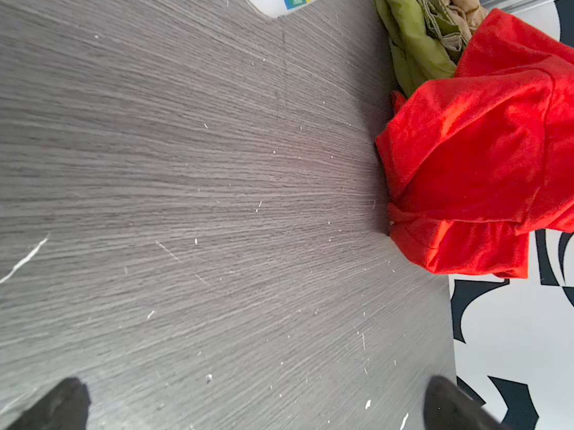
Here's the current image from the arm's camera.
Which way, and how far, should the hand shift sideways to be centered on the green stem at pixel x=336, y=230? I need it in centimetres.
I don't see the green stem anywhere in the frame.
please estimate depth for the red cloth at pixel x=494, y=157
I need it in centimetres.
33.1 centimetres
